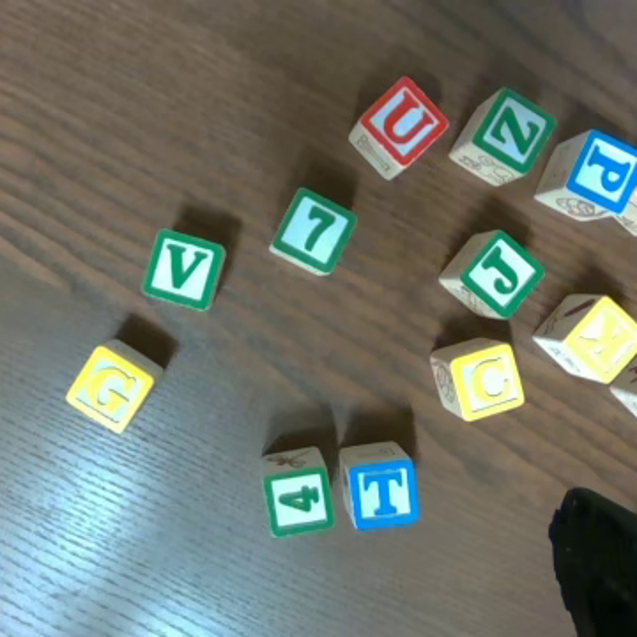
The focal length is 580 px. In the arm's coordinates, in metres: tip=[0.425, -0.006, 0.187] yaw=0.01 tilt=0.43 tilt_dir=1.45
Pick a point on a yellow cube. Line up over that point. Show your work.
Yellow cube: at (117, 377)
Where the gripper would land: (241, 374)
Offset right in the picture: about -0.056 m
Offset up in the picture: about 0.003 m
Picture right, in the arm's axes = (cos(yaw), sin(yaw)) = (cos(0.01), sin(0.01)) = (1.000, 0.010)
Picture up, in the arm's axes = (-sin(yaw), cos(yaw)) = (-0.010, 1.000)
Move = offset right * picture right + offset up * picture up = -0.056 * (1.000, 0.010) + 0.003 * (-0.010, 1.000) = (-0.056, 0.002) m
Goal = tip + move = (0.425, -0.006) + (-0.056, 0.002) = (0.369, -0.004) m
Length of the move = sqrt((-0.056)^2 + 0.002^2) = 0.056 m
Lined up before the move (within 0.02 m)? 0.056 >= 0.02, so no
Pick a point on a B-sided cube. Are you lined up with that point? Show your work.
B-sided cube: at (492, 275)
Where the gripper would land: (241, 374)
Offset right in the picture: about 0.113 m
Offset up in the picture: about 0.050 m
Picture right, in the arm's axes = (cos(yaw), sin(yaw)) = (cos(0.01), sin(0.01)) = (1.000, 0.010)
Picture up, in the arm's axes = (-sin(yaw), cos(yaw)) = (-0.010, 1.000)
Move = offset right * picture right + offset up * picture up = 0.113 * (1.000, 0.010) + 0.050 * (-0.010, 1.000) = (0.113, 0.051) m
Goal = tip + move = (0.425, -0.006) + (0.113, 0.051) = (0.538, 0.045) m
Length of the move = sqrt(0.113^2 + 0.051^2) = 0.124 m
Lined up (within 0.02 m)? 0.124 >= 0.02, so no
